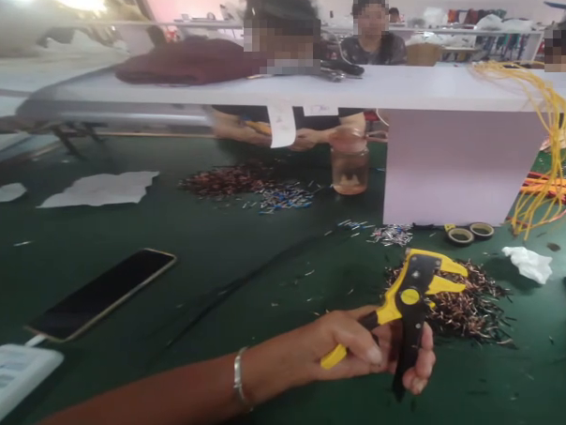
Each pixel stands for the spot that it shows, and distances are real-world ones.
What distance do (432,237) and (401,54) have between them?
56.32 inches

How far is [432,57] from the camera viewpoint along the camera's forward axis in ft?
5.694

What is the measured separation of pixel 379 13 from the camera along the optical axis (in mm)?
1221

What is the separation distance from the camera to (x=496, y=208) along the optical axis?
1.548 feet

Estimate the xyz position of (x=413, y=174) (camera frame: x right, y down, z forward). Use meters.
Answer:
(0.211, -0.082, 0.450)

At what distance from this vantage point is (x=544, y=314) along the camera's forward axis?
0.351 m

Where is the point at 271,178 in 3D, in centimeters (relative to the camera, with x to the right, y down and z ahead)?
(-2.4, -11.5, 78.8)

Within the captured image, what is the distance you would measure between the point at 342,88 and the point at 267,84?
80mm

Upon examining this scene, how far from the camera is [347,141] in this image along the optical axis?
0.562m

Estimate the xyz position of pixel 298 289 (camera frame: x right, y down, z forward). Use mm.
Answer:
(28, 150, 483)

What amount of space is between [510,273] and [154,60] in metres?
0.597

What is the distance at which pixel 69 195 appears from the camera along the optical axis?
0.857 meters

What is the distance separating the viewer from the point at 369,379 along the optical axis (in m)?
0.339

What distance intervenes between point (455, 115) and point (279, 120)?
0.260 metres

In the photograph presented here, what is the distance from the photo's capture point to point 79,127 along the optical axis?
108.3 cm

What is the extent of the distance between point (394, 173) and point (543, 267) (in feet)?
1.032

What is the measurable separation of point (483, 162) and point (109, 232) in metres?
0.700

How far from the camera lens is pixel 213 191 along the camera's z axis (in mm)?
768
